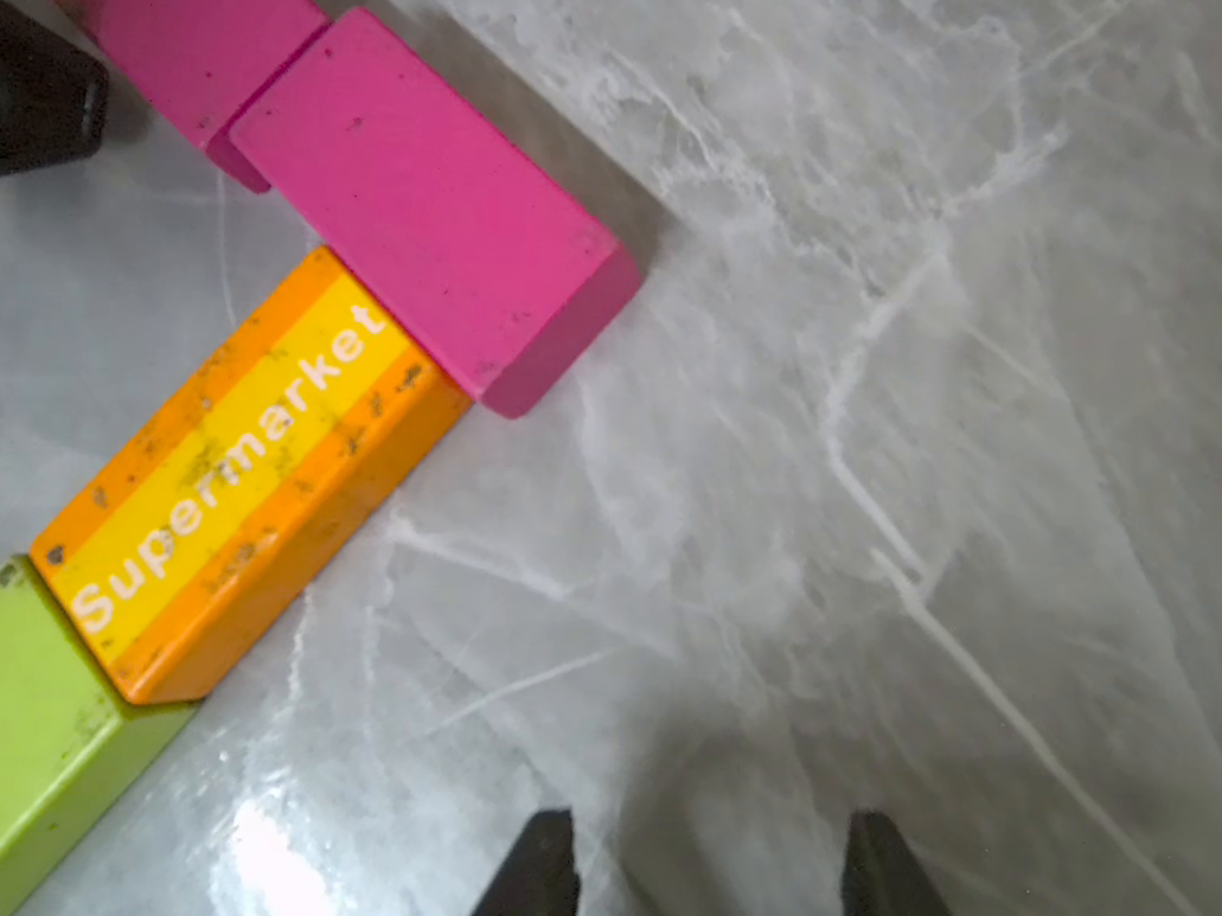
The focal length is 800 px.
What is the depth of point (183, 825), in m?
0.12
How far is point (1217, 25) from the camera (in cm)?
12.3
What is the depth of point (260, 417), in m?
0.11
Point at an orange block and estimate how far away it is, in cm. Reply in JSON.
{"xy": [237, 491], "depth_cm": 11.0}
